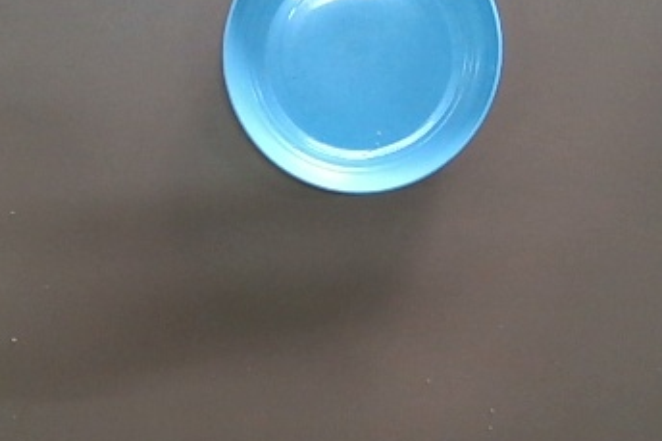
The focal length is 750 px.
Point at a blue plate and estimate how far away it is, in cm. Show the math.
Pixel: (364, 45)
Edge pixels: (224, 51), (501, 51)
Apparent size = 501 − 224 = 277 px
Real size ≈ 19.7 cm
Distance = focal length × real size / apparent size = 750 × 19.7 / 277 = 53.3 cm
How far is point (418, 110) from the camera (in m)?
0.55
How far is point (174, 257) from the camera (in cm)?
58.3
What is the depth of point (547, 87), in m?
0.56
